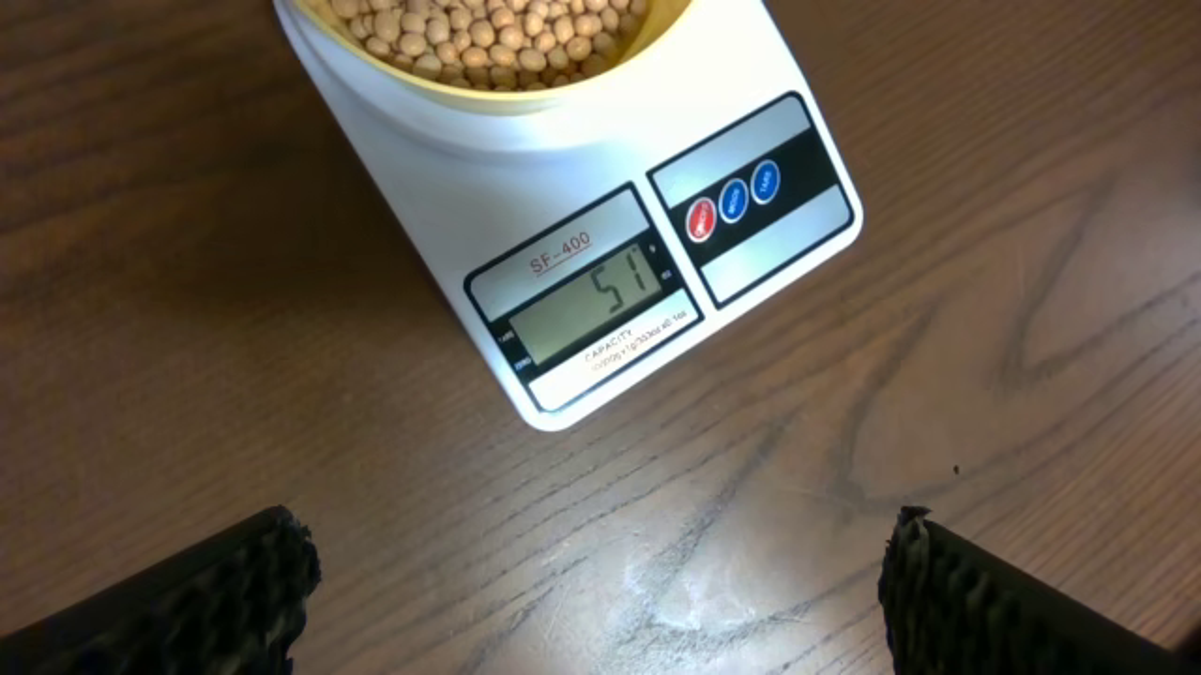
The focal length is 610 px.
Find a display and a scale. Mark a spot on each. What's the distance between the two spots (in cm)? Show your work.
Display: pixel (610, 289), depth ≈ 21.2 cm
Scale: pixel (614, 214), depth ≈ 20.9 cm
Offset across the image ≈ 2.6 cm
Depth offset = 21.2 − 20.9 = 0.3 cm
Total distance = √(offset across the image² + depth offset²) = √(2.6² + 0.3²) = 2.6 cm
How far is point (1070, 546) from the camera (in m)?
0.269
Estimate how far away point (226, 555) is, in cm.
7.7
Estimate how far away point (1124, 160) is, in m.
0.279
